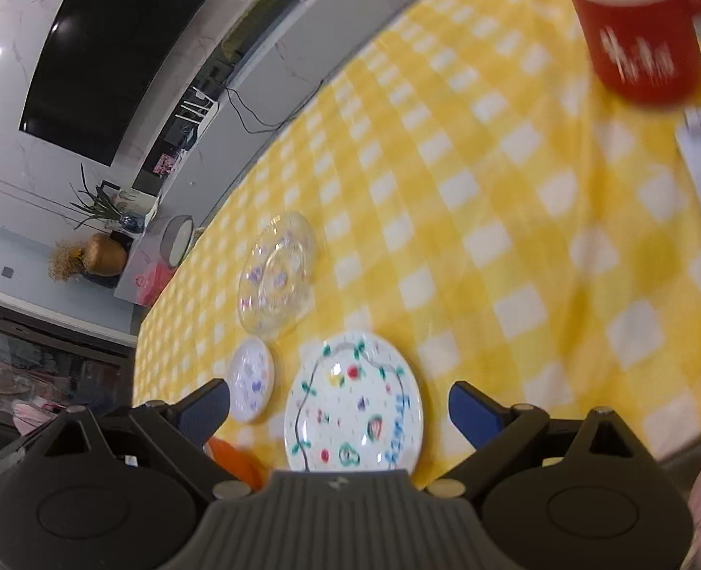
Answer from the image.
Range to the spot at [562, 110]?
0.21 metres from the camera.
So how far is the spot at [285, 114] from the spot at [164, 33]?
Roughly 0.77 metres.
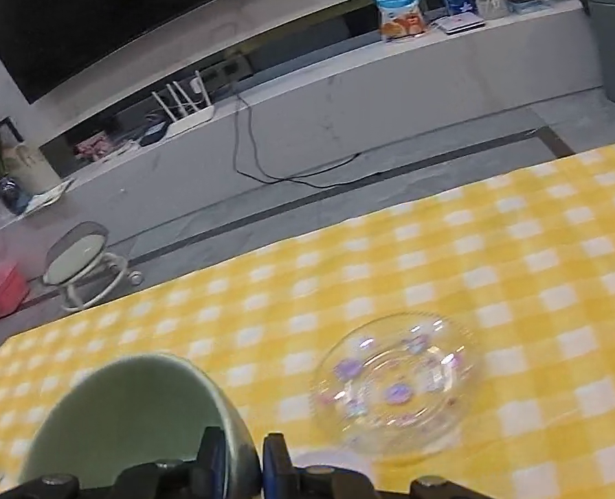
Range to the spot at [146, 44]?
1.85 metres from the camera.
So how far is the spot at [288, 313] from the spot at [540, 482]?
Roughly 0.33 metres.
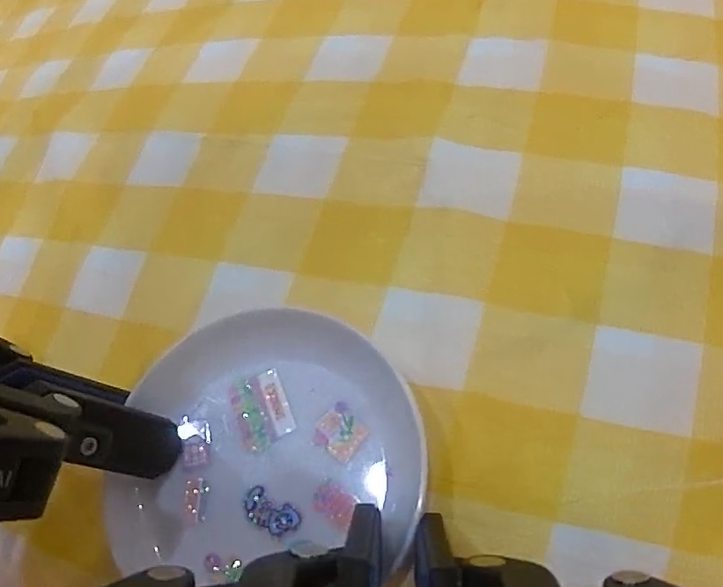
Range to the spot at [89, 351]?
0.21 metres from the camera.
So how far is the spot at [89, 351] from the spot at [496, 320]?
Roughly 0.14 metres.
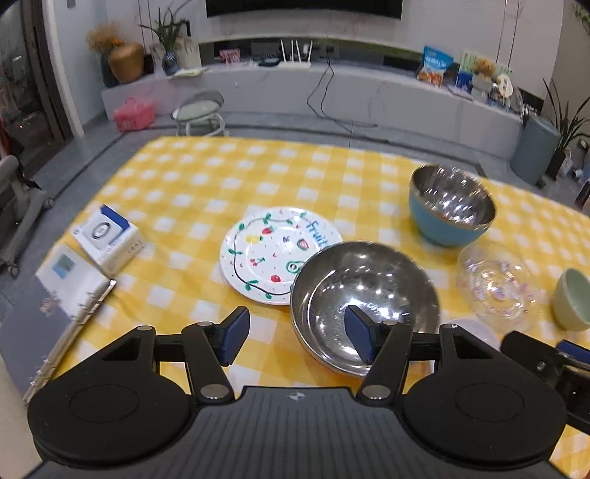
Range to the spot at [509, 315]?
0.26 metres from the camera.
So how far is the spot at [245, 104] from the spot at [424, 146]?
Roughly 1.14 metres.
